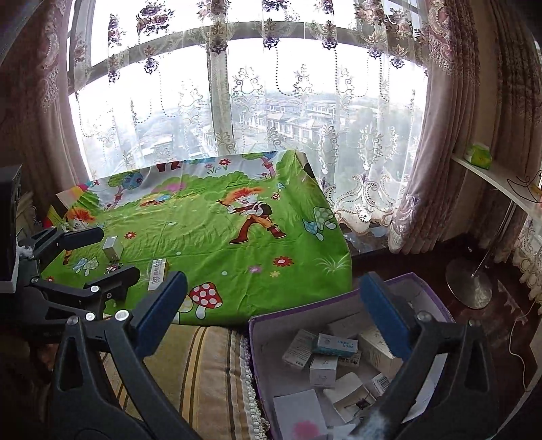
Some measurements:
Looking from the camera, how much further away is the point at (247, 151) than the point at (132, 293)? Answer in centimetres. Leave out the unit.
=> 49.3
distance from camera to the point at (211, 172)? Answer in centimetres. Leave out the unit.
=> 72.2
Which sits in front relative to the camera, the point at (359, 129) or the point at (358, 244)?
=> point at (359, 129)
